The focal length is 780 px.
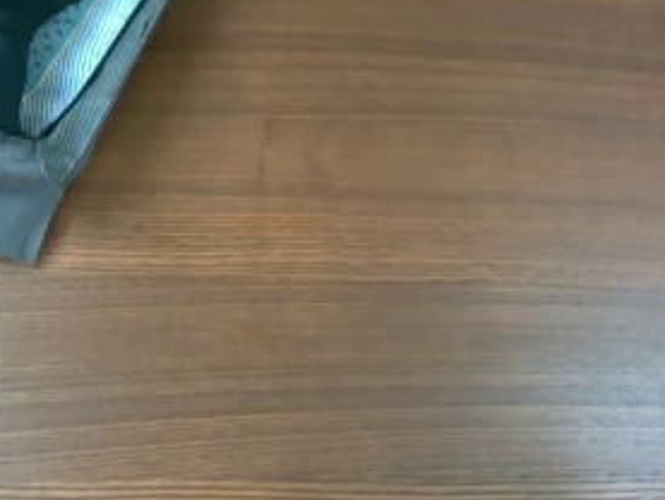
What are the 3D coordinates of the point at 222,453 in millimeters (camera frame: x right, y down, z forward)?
(-64, 117, 441)

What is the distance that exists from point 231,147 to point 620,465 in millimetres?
314

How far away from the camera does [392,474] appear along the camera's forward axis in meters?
0.467

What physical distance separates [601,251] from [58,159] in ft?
1.157

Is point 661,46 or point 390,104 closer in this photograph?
point 390,104

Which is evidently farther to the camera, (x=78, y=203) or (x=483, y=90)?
(x=483, y=90)

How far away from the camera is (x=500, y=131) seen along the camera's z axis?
53.8 cm

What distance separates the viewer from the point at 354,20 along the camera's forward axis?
20.67 inches

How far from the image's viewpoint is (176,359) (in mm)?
445

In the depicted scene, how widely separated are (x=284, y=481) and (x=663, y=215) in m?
0.316

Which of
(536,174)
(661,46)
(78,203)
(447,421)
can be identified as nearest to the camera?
(78,203)

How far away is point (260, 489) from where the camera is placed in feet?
1.455

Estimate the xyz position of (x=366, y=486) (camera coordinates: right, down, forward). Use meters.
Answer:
(0.019, 0.139, 0.461)

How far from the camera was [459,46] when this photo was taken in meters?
0.544

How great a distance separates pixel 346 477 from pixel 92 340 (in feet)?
0.553

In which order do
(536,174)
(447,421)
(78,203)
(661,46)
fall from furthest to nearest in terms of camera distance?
(661,46) → (536,174) → (447,421) → (78,203)

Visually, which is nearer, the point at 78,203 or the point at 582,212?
the point at 78,203

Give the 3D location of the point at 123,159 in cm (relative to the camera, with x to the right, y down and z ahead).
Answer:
(-12.7, -5.4, 46.1)

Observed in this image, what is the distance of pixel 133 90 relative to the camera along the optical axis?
1.547 feet

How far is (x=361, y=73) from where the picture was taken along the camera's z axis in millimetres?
518

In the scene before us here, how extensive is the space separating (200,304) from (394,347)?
122mm

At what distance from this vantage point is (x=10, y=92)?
323 mm
